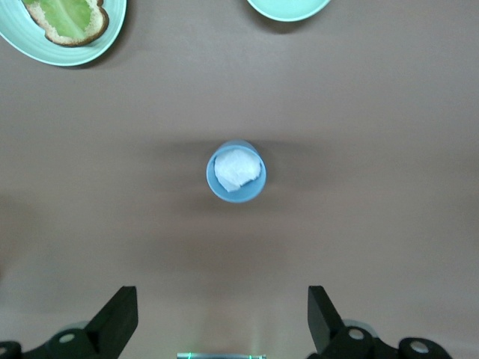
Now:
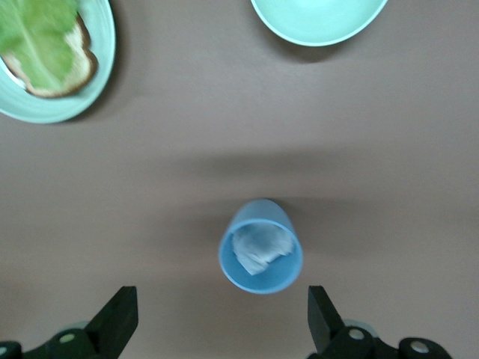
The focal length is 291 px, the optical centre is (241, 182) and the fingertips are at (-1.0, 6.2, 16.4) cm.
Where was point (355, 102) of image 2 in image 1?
[313, 68]
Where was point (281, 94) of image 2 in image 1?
[257, 57]
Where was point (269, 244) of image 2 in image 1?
[242, 172]
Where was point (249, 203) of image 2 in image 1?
[228, 142]
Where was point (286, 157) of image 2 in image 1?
[258, 108]
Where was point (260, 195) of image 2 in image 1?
[237, 137]
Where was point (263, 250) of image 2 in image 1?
[238, 177]
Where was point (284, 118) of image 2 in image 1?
[258, 77]
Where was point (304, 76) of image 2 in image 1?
[275, 44]
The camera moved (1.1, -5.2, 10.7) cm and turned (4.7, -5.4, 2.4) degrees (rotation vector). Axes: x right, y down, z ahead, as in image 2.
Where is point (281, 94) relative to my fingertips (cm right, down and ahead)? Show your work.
Same point in image 1: (257, 57)
Lens distortion: small, but there's too little parallax to triangulate reliably
Estimated depth: about 33.7 cm
Right of the camera = (x - centre x) * depth / focal length = (281 - 241) * 33.7 / 291 = 4.6 cm
Down from the camera = (y - centre y) * depth / focal length = (94 - 182) * 33.7 / 291 = -10.2 cm
Offset = (right, down, depth) - fingertips = (4.6, -10.2, 33.7) - (-1.0, 6.2, 16.4) = (5.6, -16.4, 17.3) cm
Is that point where the fingertips would close? no
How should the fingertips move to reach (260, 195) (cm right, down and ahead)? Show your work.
Same point in image 1: (237, 137)
Lens distortion: small
With the camera's turn undone = (237, 137) rotated by (-4.7, 5.4, -2.4) degrees = (263, 161)
Disparity in y = 161 - 195 = -34 px
Pixels from centre = 161 - 182 = -21 px
Depth = (focal length * move down - pixels from centre * move ahead) / disparity = (291 * (-5.2) - (-21) * 10.7) / (-34) = (-1513.2 - (-224.7)) / (-34) = -1288.5 / (-34) = 37.9 cm
Right of the camera = (x - centre x) * depth / focal length = (260 - 241) * 37.9 / 291 = 2.5 cm
Down from the camera = (y - centre y) * depth / focal length = (195 - 182) * 37.9 / 291 = 1.7 cm
Offset = (right, down, depth) - fingertips = (2.5, 1.7, 37.9) - (-1.0, 6.2, 16.4) = (3.5, -4.5, 21.5) cm
Is that point where the fingertips would close? no
